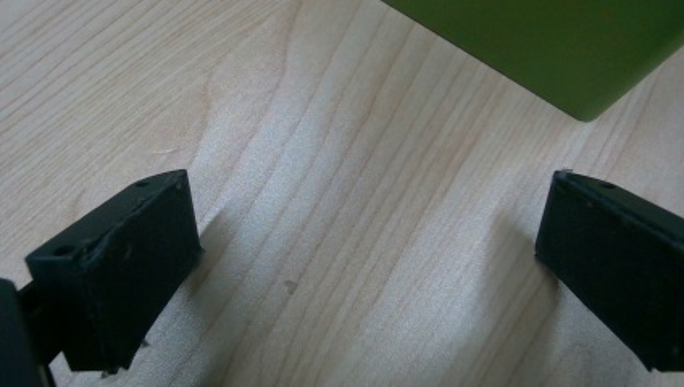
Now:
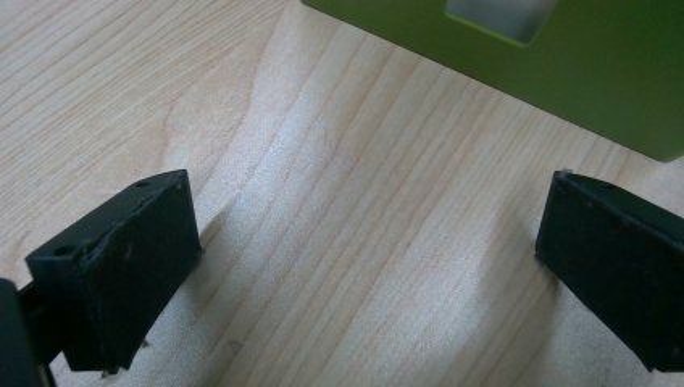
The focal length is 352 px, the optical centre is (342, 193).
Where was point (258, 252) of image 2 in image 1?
[305, 202]
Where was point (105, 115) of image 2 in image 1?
[147, 82]
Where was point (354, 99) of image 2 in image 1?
[383, 63]
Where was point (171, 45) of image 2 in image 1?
[205, 18]
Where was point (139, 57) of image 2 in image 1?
[175, 29]
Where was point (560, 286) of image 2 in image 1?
on the gripper
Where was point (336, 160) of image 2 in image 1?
[371, 118]
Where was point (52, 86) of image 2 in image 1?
[94, 57]
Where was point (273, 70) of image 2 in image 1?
[305, 38]
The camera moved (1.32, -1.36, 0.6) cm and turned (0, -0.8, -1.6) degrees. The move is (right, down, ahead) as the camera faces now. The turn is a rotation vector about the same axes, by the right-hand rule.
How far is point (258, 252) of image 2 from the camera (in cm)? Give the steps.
Same point in image 1: (305, 202)
Lens distortion: small
Without the rotation = (305, 202) rotated by (0, 0.8, 1.6) degrees = (310, 201)
Parallax in x = 310 - 258 = 52 px
Pixels from centre = 310 - 342 = -32 px
Depth = (focal length * move right - pixels from centre * move ahead) / parallax = (352 * 1.32 - (-32) * 0.6) / 52 = (464.64 - (-19.2)) / 52 = 483.84 / 52 = 9.3 cm
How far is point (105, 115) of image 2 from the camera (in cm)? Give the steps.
Same point in image 1: (147, 82)
Lens distortion: small
Without the rotation = (147, 82) rotated by (0, 0.8, 1.6) degrees = (157, 78)
Parallax in x = 157 - 105 = 52 px
Pixels from centre = 157 - 342 = -185 px
Depth = (focal length * move right - pixels from centre * move ahead) / parallax = (352 * 1.32 - (-185) * 0.6) / 52 = (464.64 - (-111)) / 52 = 575.64 / 52 = 11.1 cm
